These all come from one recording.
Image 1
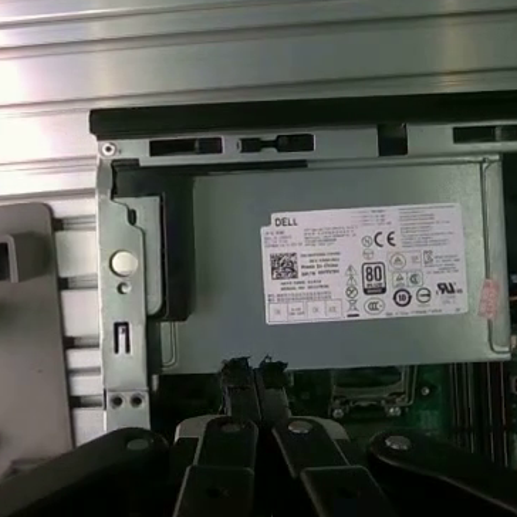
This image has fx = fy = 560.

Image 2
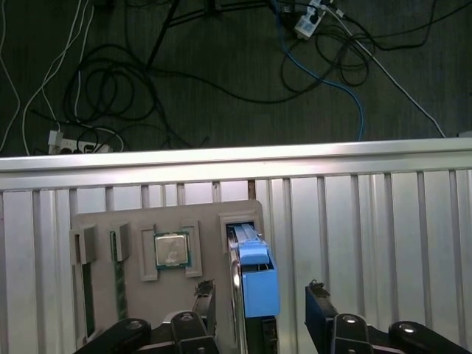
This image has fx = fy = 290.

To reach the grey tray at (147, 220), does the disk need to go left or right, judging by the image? left
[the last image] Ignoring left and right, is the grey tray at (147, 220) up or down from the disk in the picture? up
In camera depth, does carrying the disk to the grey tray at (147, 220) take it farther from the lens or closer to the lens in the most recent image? farther
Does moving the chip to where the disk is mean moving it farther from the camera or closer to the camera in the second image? closer
